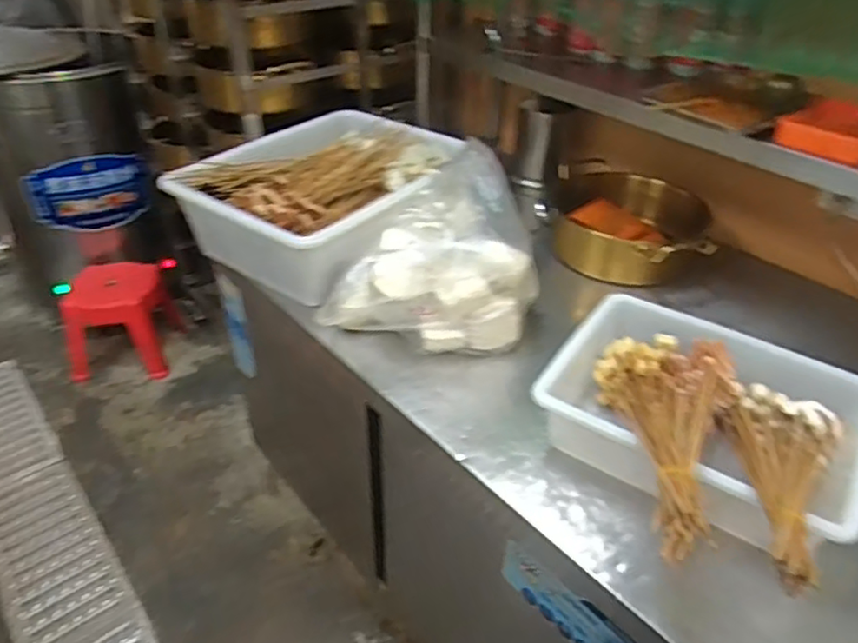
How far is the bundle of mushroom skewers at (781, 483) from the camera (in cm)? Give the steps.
Edge pixels: (733, 382), (815, 585)
Physical size ~ 22.7 cm
Size in pixels = sqrt((815 - 733)**2 + (585 - 382)**2) = 219 px
Focal length ~ 630 px
Distance = focal length * physical size / size in pixels = 630 * 22.7 / 219 = 65.3 cm
